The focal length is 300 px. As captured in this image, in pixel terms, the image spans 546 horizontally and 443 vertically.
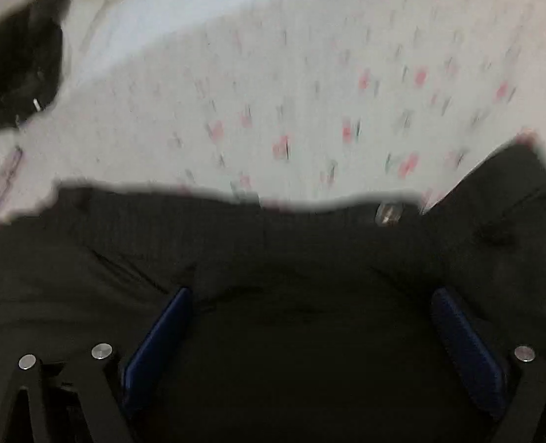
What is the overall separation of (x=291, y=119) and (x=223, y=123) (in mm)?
72

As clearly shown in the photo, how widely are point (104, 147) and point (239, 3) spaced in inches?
11.34

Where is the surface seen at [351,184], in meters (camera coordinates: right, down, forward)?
(0.054, -0.026, 0.204)

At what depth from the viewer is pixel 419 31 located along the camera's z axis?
0.24 metres

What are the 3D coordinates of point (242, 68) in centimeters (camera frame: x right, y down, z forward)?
(-3.8, -17.0, 31.0)

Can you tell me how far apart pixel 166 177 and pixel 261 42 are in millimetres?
198

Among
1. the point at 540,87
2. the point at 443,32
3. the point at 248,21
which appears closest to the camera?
the point at 540,87

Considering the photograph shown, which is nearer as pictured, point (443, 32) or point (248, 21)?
point (443, 32)

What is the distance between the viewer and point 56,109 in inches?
19.58

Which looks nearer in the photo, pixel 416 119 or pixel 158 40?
pixel 416 119

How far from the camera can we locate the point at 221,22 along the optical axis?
37.8 cm

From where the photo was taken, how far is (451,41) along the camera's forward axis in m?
0.22

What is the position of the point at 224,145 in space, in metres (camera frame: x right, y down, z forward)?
(-0.044, -0.067, 0.264)

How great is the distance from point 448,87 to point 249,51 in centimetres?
22.9

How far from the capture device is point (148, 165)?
11.62 inches

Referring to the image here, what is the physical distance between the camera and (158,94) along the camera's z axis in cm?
34.9

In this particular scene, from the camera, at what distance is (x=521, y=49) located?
7.59 inches

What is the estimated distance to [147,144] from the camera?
1.023ft

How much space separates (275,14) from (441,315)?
0.40 meters

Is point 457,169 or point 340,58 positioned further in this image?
point 340,58

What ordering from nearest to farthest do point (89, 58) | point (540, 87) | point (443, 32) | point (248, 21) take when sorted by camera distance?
1. point (540, 87)
2. point (443, 32)
3. point (248, 21)
4. point (89, 58)

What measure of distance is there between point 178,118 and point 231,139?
0.296 feet

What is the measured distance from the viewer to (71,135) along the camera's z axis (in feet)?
1.36
